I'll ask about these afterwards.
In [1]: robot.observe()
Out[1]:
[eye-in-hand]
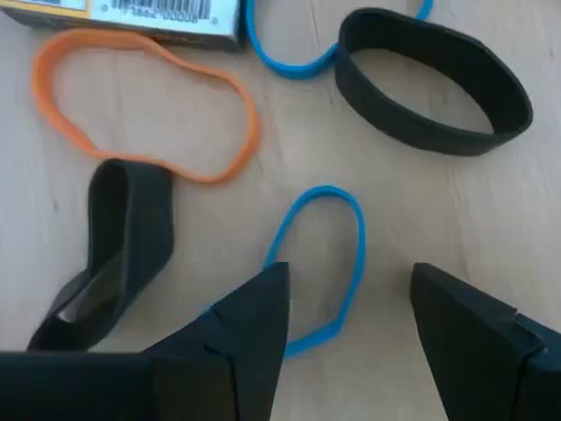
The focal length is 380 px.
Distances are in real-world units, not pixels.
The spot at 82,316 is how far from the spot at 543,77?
14.5 cm
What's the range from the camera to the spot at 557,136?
10.2 cm
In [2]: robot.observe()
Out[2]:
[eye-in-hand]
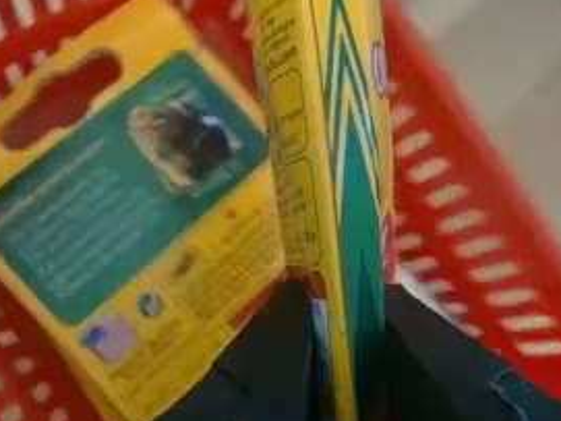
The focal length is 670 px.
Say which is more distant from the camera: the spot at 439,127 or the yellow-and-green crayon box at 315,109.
The spot at 439,127
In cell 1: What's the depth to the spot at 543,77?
10.4 cm
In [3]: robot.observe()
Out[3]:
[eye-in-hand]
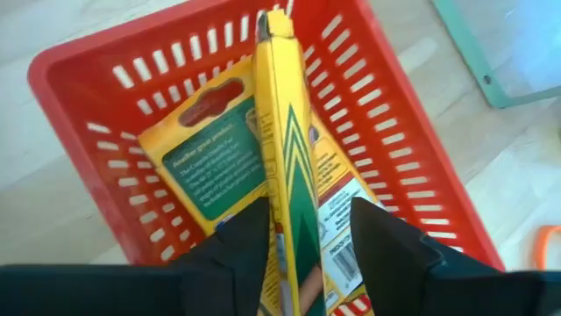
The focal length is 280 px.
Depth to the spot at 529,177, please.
19.7 cm
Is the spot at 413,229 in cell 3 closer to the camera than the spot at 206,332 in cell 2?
Yes
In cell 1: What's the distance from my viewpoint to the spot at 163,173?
11.4 cm
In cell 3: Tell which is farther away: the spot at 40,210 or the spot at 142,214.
The spot at 40,210
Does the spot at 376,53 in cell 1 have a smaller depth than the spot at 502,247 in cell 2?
Yes
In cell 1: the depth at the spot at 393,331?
10.5 cm
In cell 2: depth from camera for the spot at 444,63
20.9 cm
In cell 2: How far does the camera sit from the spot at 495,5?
21.7 cm
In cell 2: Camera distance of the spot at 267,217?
15.7 cm
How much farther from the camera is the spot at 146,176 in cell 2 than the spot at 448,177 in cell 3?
4.1 cm
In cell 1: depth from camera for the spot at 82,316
10.3 cm
